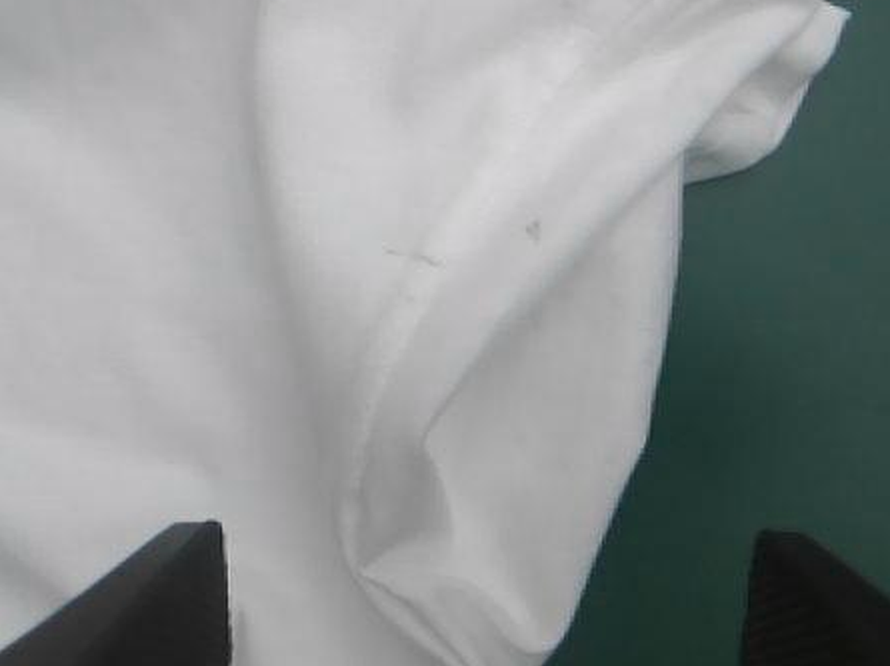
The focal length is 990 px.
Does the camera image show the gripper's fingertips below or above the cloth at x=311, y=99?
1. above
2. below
2
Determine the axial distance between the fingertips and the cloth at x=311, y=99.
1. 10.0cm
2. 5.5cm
1
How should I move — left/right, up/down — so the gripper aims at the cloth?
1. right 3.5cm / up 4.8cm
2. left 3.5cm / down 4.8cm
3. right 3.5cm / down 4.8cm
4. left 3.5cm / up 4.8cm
4
